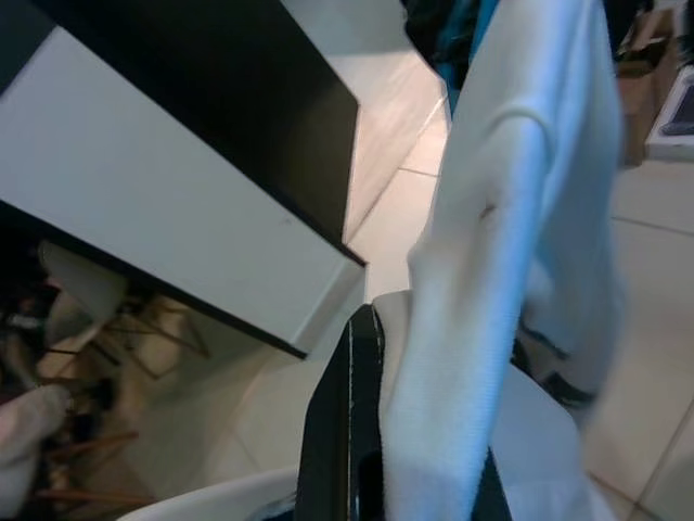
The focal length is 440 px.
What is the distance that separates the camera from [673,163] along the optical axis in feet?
3.40

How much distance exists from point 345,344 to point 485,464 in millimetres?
32

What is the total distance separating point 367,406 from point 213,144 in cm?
97.7

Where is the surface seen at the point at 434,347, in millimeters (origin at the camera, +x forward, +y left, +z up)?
(66, -13, -13)

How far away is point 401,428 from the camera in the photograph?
2.49 inches

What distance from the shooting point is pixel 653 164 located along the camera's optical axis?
106.7cm

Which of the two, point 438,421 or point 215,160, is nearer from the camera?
point 438,421

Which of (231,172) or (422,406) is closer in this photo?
(422,406)

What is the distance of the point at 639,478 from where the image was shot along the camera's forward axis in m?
0.82

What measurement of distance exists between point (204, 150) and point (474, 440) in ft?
3.21

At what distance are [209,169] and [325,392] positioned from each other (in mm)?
963

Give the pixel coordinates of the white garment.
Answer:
(488, 271)

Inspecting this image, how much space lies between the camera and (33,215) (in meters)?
0.82

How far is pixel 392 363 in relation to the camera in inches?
2.93

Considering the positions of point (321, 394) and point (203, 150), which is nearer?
point (321, 394)

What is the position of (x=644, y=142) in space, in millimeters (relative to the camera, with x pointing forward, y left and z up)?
(1061, -712, 279)

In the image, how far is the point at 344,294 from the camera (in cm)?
132.8

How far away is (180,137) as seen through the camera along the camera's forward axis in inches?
35.90
